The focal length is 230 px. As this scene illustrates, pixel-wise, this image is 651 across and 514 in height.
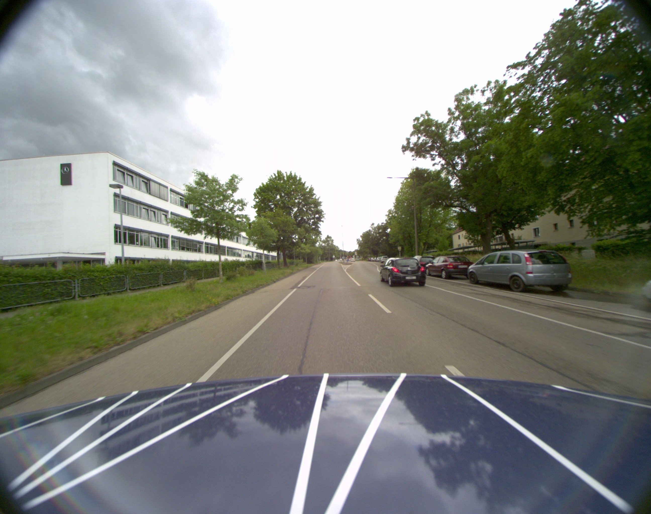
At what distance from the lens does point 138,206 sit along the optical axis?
2945cm

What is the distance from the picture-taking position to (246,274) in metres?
16.2

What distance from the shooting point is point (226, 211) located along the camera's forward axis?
12.4 meters

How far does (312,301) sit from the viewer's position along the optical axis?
882 centimetres

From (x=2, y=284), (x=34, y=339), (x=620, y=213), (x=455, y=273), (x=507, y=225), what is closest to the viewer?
(x=34, y=339)

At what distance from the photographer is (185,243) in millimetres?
38233

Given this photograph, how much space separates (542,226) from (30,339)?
46.7m

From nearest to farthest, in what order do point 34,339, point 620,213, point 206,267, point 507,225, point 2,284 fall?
point 34,339 < point 2,284 < point 620,213 < point 206,267 < point 507,225

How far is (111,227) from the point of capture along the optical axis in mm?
25639

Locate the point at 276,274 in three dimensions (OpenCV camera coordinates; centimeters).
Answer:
(-447, 134, 2012)

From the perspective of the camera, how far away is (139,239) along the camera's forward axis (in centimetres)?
2935

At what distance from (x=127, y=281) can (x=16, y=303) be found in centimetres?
441

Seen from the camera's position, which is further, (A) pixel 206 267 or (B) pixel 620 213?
(A) pixel 206 267

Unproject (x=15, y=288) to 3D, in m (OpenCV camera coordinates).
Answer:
(-10.81, 1.00, 7.95)

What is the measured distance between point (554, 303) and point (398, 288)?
17.1ft

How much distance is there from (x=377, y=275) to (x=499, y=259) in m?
9.77

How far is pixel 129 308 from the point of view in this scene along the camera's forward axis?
263 inches

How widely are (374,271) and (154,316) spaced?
20226mm

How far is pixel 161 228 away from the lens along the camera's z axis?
109 feet

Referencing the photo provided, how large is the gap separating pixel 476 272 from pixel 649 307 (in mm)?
5557

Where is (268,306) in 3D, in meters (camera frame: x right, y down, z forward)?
(-2.08, 1.68, 8.11)

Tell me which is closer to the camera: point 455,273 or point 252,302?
point 252,302

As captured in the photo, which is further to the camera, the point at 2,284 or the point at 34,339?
the point at 2,284
